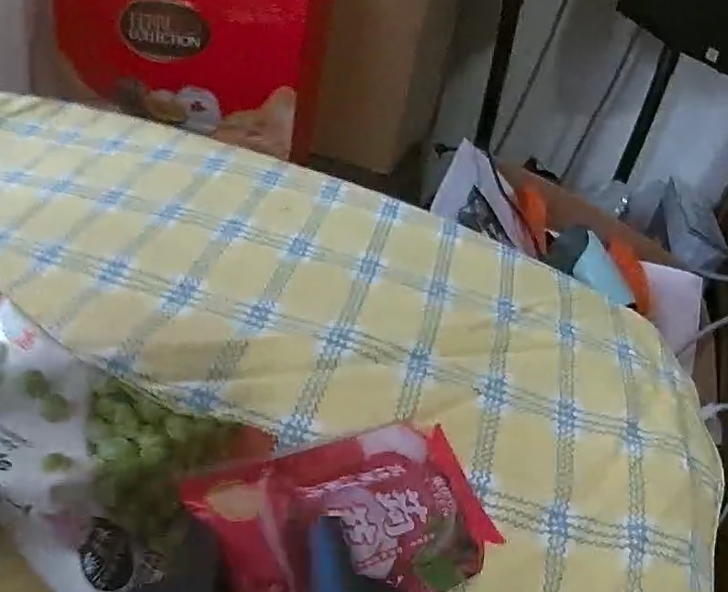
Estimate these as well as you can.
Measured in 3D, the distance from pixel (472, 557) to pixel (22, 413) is 0.118 m.
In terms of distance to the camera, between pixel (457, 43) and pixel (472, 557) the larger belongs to pixel (457, 43).
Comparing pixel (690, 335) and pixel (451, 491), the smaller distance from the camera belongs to pixel (451, 491).
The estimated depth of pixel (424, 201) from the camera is 0.665 m.
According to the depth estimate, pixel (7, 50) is 0.454 m from the camera.
